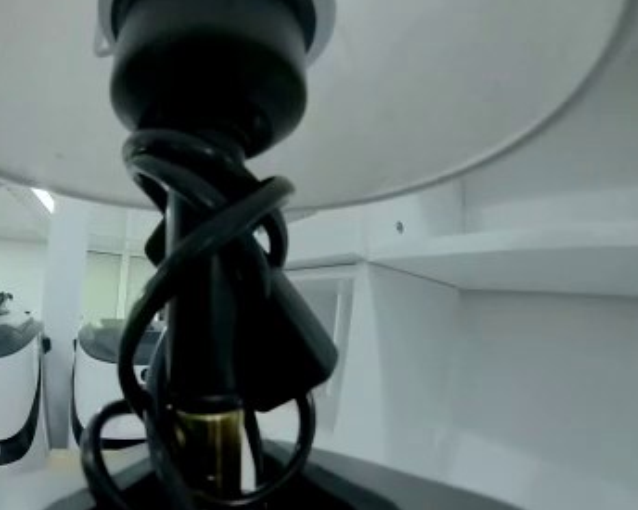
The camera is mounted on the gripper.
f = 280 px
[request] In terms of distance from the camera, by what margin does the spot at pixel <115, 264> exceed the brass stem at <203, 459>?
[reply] Behind the brass stem at <203, 459>, at a greater camera distance, sits the spot at pixel <115, 264>, by 3.844 meters.
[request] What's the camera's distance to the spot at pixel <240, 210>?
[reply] The distance between the camera and the spot at pixel <240, 210> comes out to 0.070 meters.
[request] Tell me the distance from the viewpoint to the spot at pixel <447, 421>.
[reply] The distance between the lens and the spot at pixel <447, 421> is 0.413 meters.
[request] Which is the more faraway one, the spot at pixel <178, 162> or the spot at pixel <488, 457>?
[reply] Depth comparison of the spot at pixel <178, 162> and the spot at pixel <488, 457>: the farther is the spot at pixel <488, 457>.
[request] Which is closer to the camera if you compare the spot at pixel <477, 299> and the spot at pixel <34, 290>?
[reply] Of the two, the spot at pixel <477, 299> and the spot at pixel <34, 290>, the one nearest the camera is the spot at pixel <477, 299>.
